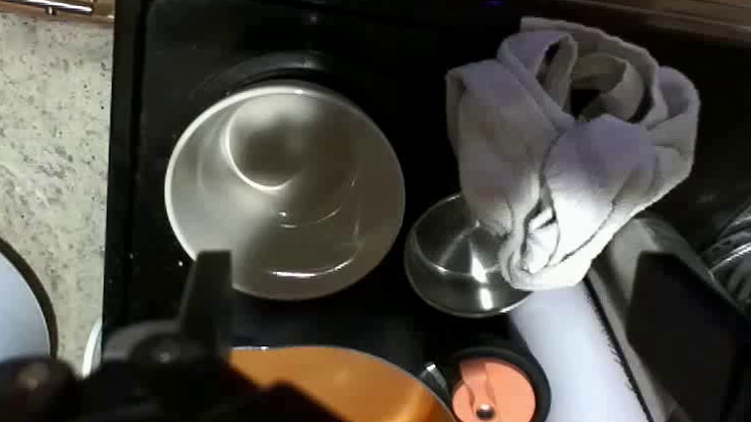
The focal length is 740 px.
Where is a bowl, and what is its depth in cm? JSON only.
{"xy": [282, 177], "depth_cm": 55.3}
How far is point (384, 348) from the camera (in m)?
0.509
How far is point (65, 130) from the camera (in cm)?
59.4
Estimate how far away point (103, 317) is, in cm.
63.8
